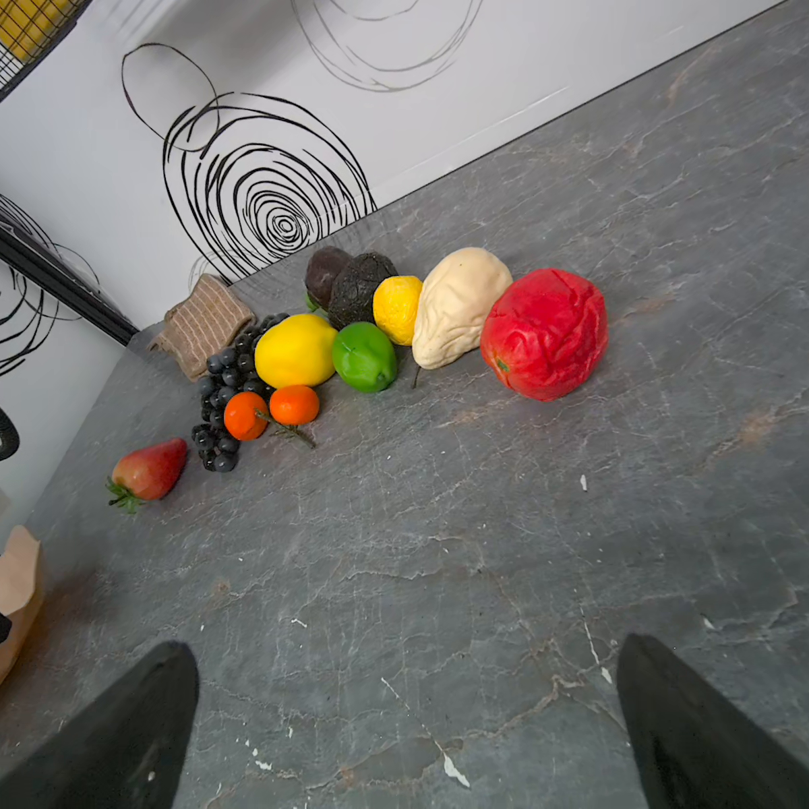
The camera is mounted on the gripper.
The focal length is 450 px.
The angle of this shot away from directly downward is 48°.
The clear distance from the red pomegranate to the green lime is 105 mm.
